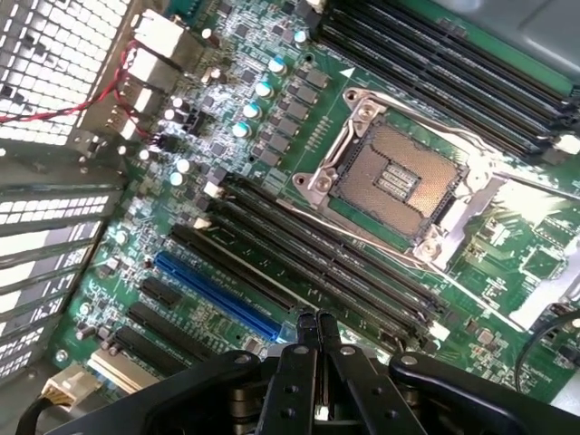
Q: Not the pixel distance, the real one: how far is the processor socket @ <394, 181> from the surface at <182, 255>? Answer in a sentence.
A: That's roughly 0.139 meters.
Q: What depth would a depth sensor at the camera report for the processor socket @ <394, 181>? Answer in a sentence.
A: It's about 0.202 meters away.
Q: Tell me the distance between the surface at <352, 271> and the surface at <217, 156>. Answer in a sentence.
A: It's about 0.107 meters.
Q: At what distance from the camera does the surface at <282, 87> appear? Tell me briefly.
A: About 0.208 meters from the camera.
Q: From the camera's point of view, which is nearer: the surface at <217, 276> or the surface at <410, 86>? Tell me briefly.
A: The surface at <410, 86>, by the look of it.
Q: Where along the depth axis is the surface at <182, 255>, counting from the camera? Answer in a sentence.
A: It's about 0.230 meters away.
